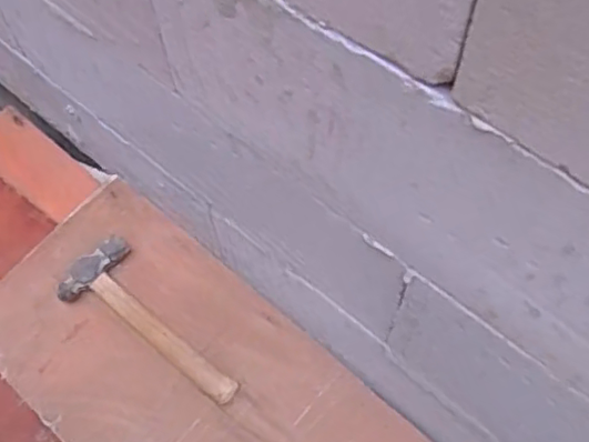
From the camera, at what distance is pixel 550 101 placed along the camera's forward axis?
0.996ft

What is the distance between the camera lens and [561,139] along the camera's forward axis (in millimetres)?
316

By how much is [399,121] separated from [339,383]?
1.810ft

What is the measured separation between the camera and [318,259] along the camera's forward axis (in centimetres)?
76.2

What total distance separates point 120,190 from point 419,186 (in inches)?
27.67

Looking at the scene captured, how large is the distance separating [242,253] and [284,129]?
353 mm

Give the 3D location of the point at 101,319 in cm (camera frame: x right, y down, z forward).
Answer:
(-27.0, 13.7, 94.6)

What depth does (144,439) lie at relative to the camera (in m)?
0.876

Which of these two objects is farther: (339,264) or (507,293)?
(339,264)

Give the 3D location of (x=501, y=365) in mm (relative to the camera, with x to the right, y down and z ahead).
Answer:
(170, 119, 557)

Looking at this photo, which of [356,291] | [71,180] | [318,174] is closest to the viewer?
[318,174]

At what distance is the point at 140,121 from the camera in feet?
2.580

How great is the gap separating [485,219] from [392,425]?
0.506 m

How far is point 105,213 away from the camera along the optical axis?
3.295 ft

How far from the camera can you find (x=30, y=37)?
84.8 centimetres

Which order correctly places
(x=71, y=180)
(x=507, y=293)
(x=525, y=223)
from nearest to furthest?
(x=525, y=223) < (x=507, y=293) < (x=71, y=180)

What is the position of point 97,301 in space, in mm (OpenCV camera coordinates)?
(-278, 113, 951)

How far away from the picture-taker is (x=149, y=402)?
35.08 inches

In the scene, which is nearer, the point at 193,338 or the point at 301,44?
the point at 301,44

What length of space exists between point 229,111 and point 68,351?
523 mm

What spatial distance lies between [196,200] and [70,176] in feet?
1.161

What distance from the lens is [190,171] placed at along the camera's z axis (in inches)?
30.89

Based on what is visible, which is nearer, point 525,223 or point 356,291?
point 525,223
